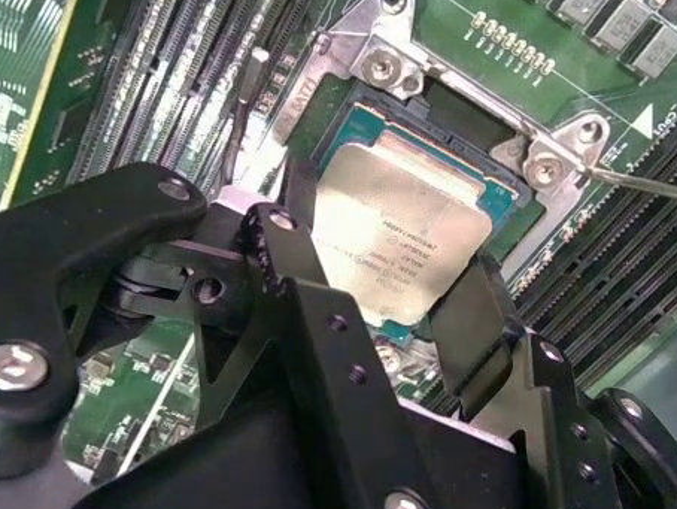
Along the viewing direction, how far away is point (327,64)? Round it.
14 centimetres
Which lies at the greater depth: point (79,41) or point (26,327)?
point (79,41)
How far is point (176,167) located from point (26,327)? Round it.
9 centimetres
Please verify whether the lens is less than 6.5 centimetres from point (176,167). (yes/no)
no
Is point (564,433) less than 6 centimetres from the camera? (yes/no)
no
